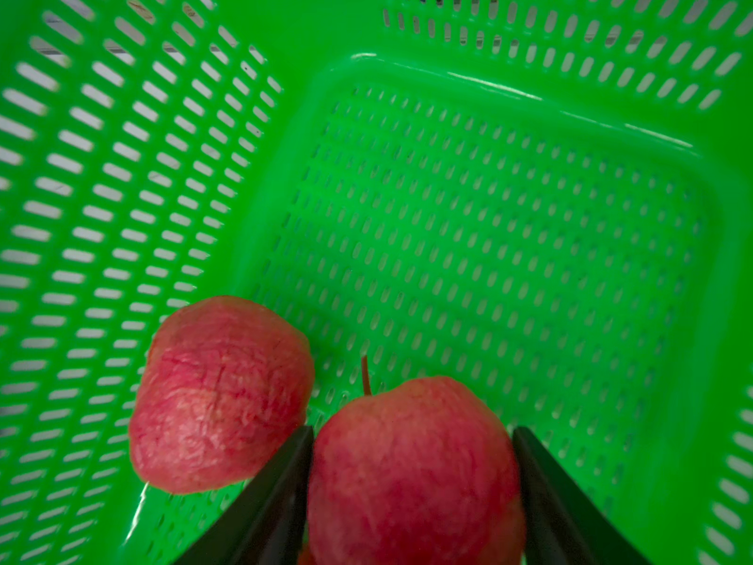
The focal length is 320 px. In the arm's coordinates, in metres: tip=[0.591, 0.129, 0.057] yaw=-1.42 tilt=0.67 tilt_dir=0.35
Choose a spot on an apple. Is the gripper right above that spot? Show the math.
Apple: at (411, 470)
Spot straight below the gripper: (414, 451)
Offset right in the picture ≈ 0.004 m
Offset up in the picture ≈ 0.004 m
Picture right, in the arm's axes = (cos(yaw), sin(yaw)) = (cos(-1.42), sin(-1.42)) = (0.150, -0.989)
Picture up, in the arm's axes = (-sin(yaw), cos(yaw)) = (0.989, 0.150)
Move = offset right × picture right + offset up × picture up = 0.004 × (0.150, -0.989) + 0.004 × (0.989, 0.150) = (0.005, -0.003) m
New position = tip + move = (0.591, 0.129) + (0.005, -0.003) = (0.596, 0.126) m
Distance to move = √(0.005² + (-0.003)²) = 0.006 m
Lined up (within 0.02 m)? 0.006 < 0.02, so yes
